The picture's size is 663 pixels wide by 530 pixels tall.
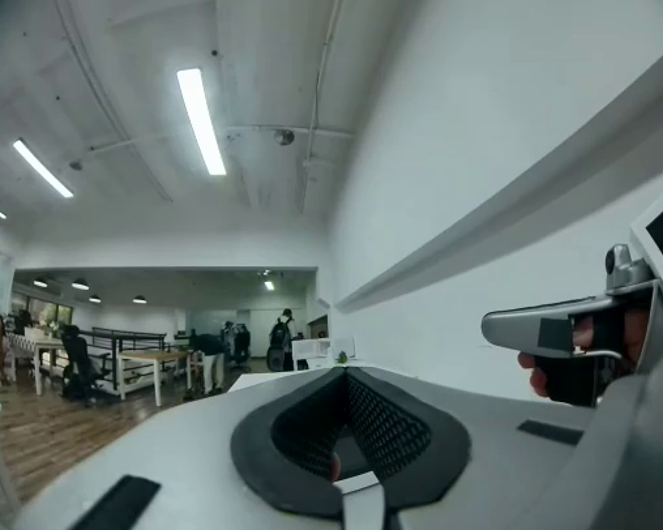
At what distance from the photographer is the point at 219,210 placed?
307.8 centimetres

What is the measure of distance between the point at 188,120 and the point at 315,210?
7.238 feet

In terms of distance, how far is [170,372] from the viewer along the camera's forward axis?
10.567ft

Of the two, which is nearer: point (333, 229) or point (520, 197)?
point (520, 197)

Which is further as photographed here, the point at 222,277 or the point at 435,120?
the point at 222,277

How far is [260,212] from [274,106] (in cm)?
176.9

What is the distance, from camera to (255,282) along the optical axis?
215.71 inches

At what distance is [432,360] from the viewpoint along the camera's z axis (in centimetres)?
97.5

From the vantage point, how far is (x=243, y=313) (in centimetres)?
519.4

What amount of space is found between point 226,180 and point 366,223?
240.2 cm

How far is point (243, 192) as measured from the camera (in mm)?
3006

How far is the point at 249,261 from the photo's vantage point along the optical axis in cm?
290.6

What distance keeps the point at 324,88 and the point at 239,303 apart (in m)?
5.219

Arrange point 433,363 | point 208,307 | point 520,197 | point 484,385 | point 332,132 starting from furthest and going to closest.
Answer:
point 208,307, point 332,132, point 433,363, point 484,385, point 520,197

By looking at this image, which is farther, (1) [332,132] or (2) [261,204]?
(2) [261,204]

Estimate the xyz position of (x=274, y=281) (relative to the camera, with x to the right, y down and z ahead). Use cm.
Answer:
(-158.0, 44.9, 538.3)

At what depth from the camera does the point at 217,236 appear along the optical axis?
9.625 feet

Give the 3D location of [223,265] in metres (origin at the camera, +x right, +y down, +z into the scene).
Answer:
(-1.631, 0.004, 2.808)

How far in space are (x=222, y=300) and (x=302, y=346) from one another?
3.812 m

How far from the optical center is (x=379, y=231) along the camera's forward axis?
1363 mm

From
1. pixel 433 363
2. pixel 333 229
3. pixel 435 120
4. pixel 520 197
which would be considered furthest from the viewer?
pixel 333 229

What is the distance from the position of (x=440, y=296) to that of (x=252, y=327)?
5.214 metres

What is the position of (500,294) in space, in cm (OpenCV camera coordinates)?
(65.2, 11.1, 60.8)
